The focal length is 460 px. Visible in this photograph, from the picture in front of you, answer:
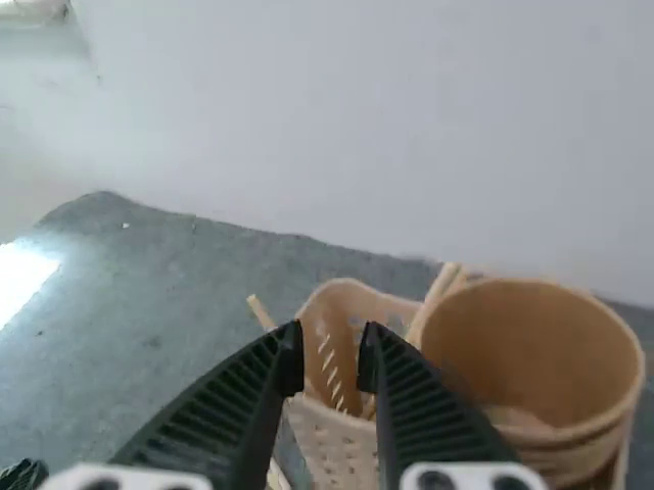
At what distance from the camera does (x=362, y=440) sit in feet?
0.669

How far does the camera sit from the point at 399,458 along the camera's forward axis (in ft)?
0.267

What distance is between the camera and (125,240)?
598mm

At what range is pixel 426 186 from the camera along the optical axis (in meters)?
0.444

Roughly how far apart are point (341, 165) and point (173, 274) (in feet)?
0.769

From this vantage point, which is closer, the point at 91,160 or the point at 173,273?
the point at 173,273

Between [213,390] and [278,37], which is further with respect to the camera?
[278,37]

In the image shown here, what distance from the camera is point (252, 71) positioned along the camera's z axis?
0.463 meters

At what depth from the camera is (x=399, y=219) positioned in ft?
1.593

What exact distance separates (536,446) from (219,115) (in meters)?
0.471

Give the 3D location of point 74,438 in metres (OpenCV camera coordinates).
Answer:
(-0.213, 0.156, 0.374)

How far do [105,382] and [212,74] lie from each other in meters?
0.323

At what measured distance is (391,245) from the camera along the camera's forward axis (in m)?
0.515

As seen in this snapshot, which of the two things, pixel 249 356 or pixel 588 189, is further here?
pixel 588 189

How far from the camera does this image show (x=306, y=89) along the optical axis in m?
0.446

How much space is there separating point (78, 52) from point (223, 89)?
0.213 m

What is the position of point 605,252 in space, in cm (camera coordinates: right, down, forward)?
(24.1, 0.6, 41.5)

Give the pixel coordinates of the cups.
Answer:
(531, 356)
